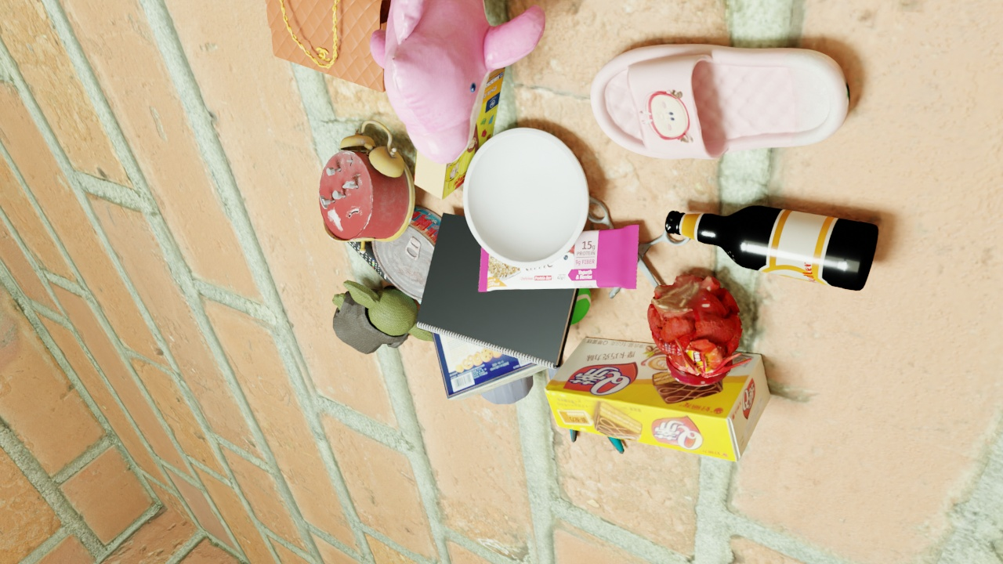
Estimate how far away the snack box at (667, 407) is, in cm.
82.6
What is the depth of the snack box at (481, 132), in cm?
77.0
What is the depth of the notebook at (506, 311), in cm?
85.4
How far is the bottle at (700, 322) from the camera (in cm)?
74.4
